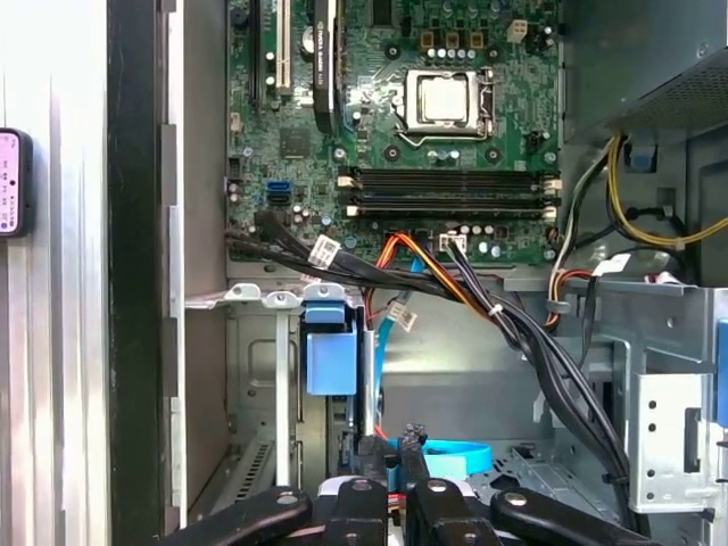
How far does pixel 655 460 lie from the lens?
0.633 ft

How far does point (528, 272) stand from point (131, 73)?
289mm

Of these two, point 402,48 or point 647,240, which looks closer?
point 647,240

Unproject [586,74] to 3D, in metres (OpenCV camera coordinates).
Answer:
(0.158, -0.144, 0.316)

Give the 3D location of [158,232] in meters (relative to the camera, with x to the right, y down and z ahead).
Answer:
(-0.079, -0.018, 0.172)

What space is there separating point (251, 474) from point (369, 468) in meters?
0.167

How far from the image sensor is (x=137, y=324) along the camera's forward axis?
171 millimetres

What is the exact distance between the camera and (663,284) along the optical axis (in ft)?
0.714

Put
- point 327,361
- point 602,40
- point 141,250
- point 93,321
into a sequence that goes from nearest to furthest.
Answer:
point 141,250, point 327,361, point 602,40, point 93,321

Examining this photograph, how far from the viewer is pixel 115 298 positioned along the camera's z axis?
0.170 meters

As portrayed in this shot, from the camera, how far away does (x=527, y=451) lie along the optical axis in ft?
1.154

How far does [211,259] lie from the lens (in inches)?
11.37

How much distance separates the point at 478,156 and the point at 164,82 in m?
0.228

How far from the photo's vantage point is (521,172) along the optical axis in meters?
0.330

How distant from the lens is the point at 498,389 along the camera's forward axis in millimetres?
357

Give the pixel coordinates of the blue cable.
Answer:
[449, 458]

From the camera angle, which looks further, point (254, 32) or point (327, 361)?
point (254, 32)

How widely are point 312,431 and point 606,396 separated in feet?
0.847
